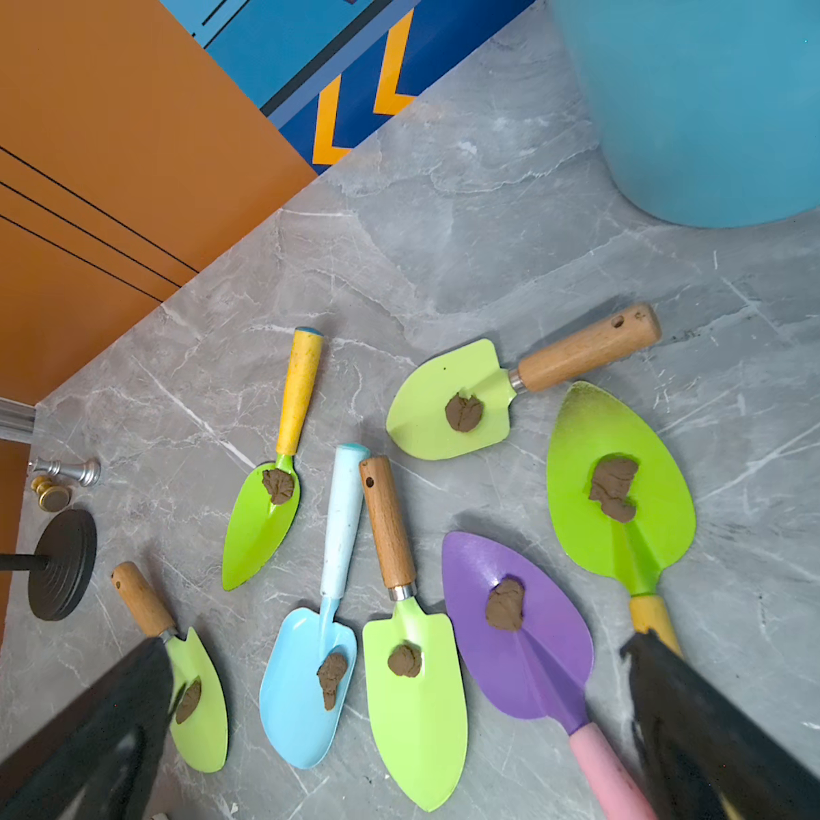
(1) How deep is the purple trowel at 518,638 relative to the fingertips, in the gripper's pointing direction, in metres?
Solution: 0.118m.
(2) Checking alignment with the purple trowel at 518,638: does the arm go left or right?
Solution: Right.
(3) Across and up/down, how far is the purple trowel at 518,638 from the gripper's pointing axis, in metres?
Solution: 0.067m to the right / 0.146m down.
